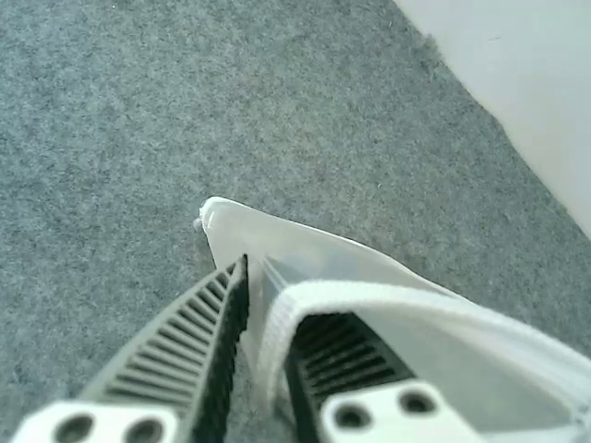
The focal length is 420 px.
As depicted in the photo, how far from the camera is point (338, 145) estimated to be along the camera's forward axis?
1.219 feet

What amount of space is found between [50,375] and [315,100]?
292mm

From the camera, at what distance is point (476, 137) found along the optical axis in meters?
0.425

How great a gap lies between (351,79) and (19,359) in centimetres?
34.8

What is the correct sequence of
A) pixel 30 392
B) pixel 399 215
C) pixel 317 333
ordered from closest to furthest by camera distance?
pixel 317 333 < pixel 30 392 < pixel 399 215

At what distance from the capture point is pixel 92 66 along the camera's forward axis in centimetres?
31.5

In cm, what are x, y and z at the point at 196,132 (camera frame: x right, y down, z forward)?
(-7.7, -7.3, 32.6)

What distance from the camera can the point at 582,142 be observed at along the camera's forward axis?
41.3 cm

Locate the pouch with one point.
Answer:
[315, 254]

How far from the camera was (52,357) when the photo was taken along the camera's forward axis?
9.91 inches

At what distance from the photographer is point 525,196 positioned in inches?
16.65

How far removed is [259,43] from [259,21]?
0.086ft

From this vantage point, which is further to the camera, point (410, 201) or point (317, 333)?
point (410, 201)

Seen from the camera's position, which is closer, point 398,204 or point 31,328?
point 31,328

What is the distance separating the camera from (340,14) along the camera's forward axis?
43.2 centimetres

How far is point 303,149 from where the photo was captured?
0.357m

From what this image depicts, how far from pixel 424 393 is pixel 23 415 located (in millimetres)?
252

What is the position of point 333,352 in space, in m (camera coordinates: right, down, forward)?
(0.009, 0.029, 0.095)
